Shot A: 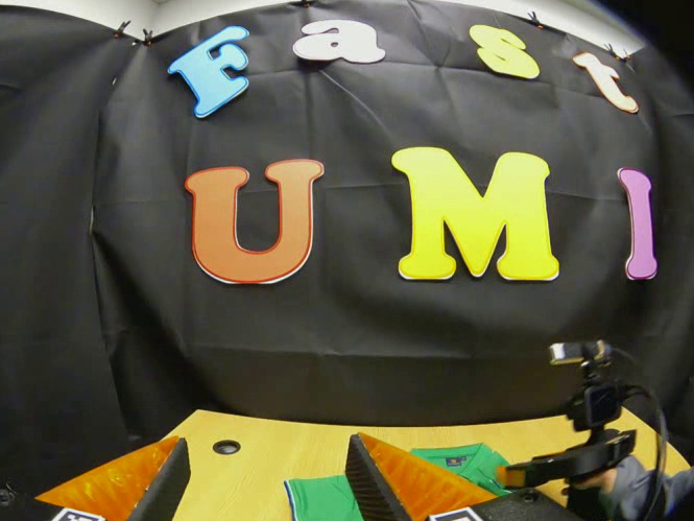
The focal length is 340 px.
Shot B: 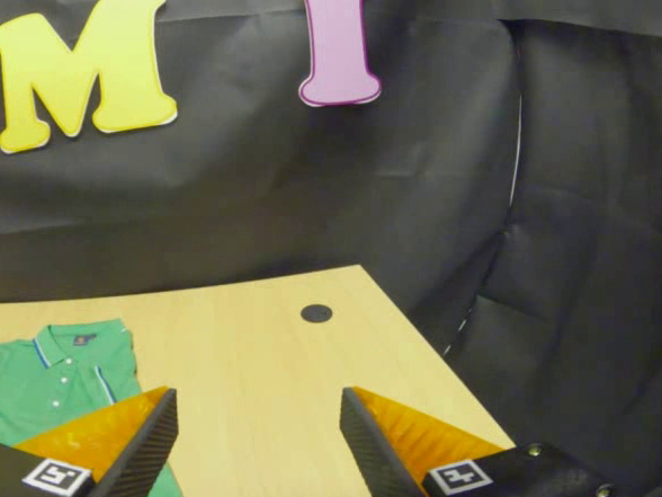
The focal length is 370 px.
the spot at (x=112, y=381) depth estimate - 43 centimetres
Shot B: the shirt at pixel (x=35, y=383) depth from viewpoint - 38 centimetres
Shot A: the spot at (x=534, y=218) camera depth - 63 centimetres
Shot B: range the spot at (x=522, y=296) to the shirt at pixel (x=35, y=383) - 107 centimetres
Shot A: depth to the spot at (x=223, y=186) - 73 centimetres
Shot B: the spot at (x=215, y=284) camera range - 73 centimetres
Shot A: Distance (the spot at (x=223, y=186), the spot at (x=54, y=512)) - 77 centimetres
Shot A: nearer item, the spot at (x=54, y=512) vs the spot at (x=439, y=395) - the spot at (x=54, y=512)
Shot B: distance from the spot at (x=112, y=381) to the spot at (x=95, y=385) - 3 centimetres
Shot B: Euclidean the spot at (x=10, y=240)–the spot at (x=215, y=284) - 46 centimetres
